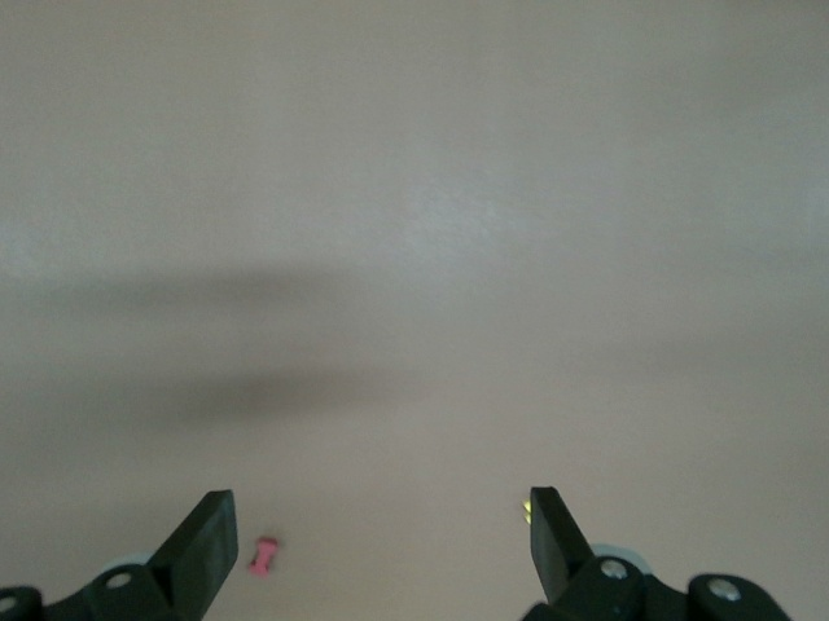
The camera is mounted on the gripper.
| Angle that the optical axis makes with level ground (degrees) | 81 degrees |
